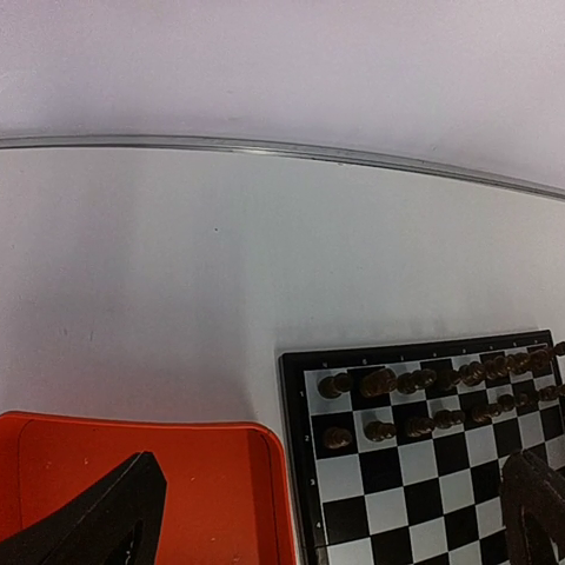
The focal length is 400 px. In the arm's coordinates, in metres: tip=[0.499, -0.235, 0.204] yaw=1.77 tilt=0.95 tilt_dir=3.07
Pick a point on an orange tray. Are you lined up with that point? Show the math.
Orange tray: at (207, 489)
Going straight down, the gripper lands at: (235, 466)
Error right in the image: about -0.019 m
Error up in the image: about -0.018 m
Image right, in the arm's axes = (cos(yaw), sin(yaw)) = (cos(1.77), sin(1.77)) = (-0.198, 0.980)
Image up, in the arm's axes = (-sin(yaw), cos(yaw)) = (-0.980, -0.198)
Move = error right * image right + error up * image up = -0.019 * (-0.198, 0.980) + (-0.018) * (-0.980, -0.198) = (0.021, -0.015) m
Goal = tip + move = (0.499, -0.235) + (0.021, -0.015) = (0.520, -0.250) m
Distance to move = sqrt(0.021^2 + (-0.015)^2) = 0.026 m
Lined up (within 0.02 m)? 0.026 >= 0.02, so no
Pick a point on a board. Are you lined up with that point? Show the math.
Board: at (426, 471)
Going straight down, the gripper lands at: (235, 466)
Error right in the image: about 0.141 m
Error up in the image: about -0.004 m
Image right, in the arm's axes = (cos(yaw), sin(yaw)) = (cos(1.77), sin(1.77)) = (-0.198, 0.980)
Image up, in the arm's axes = (-sin(yaw), cos(yaw)) = (-0.980, -0.198)
Move = error right * image right + error up * image up = 0.141 * (-0.198, 0.980) + (-0.004) * (-0.980, -0.198) = (-0.024, 0.139) m
Goal = tip + move = (0.499, -0.235) + (-0.024, 0.139) = (0.475, -0.096) m
Distance to move = sqrt((-0.024)^2 + 0.139^2) = 0.141 m
Lined up (within 0.02 m)? 0.141 >= 0.02, so no
